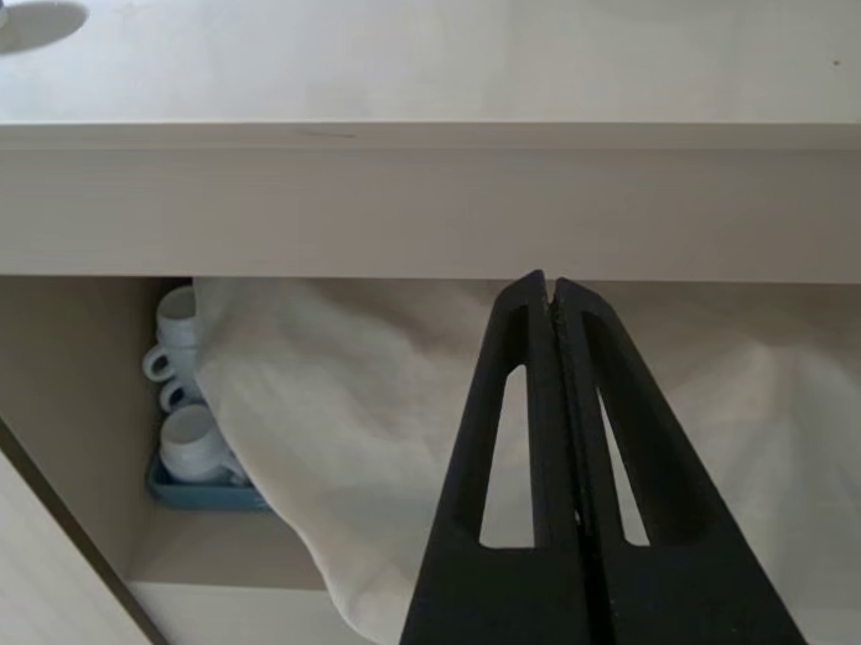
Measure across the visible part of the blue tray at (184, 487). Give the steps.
Real size ~ 11.1 cm
Edge pixels: (146, 475), (252, 511)
Apparent size = sqrt((252 - 146)**2 + (511 - 475)**2) = 112 px
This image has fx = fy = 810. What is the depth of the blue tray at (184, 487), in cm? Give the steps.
Depth = focal length * real size / apparent size = 810 * 11.1 / 112 = 80.3 cm
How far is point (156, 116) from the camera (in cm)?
39.5
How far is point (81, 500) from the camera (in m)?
0.69
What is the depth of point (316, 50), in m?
0.44
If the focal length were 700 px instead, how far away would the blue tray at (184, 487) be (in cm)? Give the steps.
Depth = focal length * real size / apparent size = 700 * 11.1 / 112 = 69.4 cm
